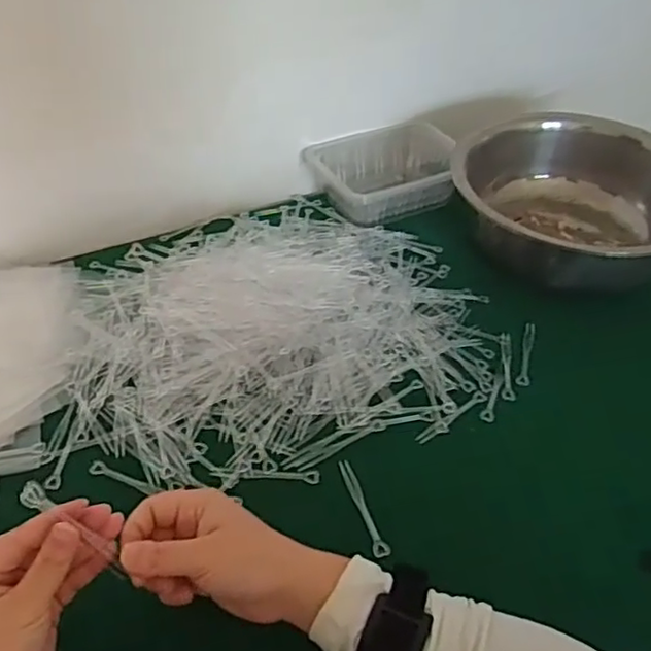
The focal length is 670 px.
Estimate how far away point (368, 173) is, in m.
0.784
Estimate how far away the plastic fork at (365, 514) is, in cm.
51.3
